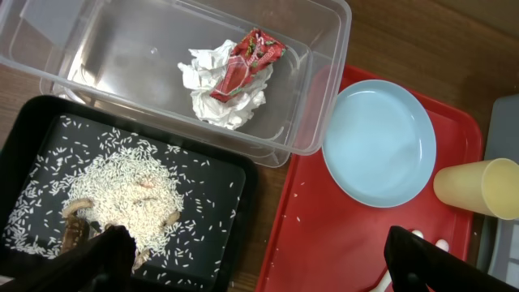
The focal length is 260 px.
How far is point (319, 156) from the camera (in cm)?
37.5
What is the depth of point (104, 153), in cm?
32.1
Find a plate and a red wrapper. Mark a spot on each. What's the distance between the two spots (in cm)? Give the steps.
Plate: pixel (379, 146), depth ≈ 39.4 cm
Red wrapper: pixel (258, 51), depth ≈ 35.2 cm
Offset across the image ≈ 22.1 cm
Depth offset = 39.4 - 35.2 = 4.2 cm
Distance = sqrt(offset across the image^2 + depth offset^2) = sqrt(22.1^2 + 4.2^2) = 22.5 cm
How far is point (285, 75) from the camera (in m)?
0.379
